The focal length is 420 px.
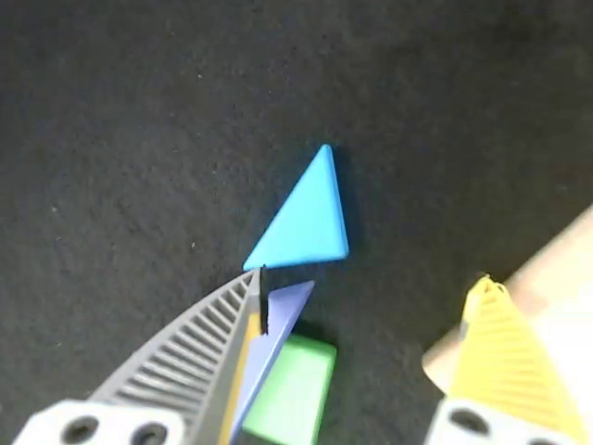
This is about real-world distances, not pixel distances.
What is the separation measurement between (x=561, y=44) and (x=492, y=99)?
0.020 metres

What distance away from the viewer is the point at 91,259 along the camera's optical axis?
0.156 m

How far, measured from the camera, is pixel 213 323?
10.6 centimetres

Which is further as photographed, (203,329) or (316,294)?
(316,294)

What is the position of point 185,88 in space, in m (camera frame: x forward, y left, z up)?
(0.136, 0.033, 0.041)

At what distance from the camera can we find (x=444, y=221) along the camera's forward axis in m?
0.119

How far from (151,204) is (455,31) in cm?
10.7

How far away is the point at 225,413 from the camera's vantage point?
89 millimetres

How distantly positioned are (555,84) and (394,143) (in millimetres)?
42

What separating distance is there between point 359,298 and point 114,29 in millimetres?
118

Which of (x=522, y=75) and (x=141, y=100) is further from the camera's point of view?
(x=141, y=100)

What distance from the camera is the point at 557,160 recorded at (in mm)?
109

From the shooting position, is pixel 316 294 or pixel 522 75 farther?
pixel 316 294

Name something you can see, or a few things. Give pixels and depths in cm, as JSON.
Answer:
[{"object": "green square", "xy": [292, 389], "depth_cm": 12.9}, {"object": "blue triangle", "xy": [306, 218], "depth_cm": 12.2}]

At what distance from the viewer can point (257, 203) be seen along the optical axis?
13.4 centimetres

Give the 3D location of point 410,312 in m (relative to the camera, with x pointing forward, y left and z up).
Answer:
(0.125, -0.036, -0.028)

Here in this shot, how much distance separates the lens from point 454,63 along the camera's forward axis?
0.113 m

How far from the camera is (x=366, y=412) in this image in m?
0.132
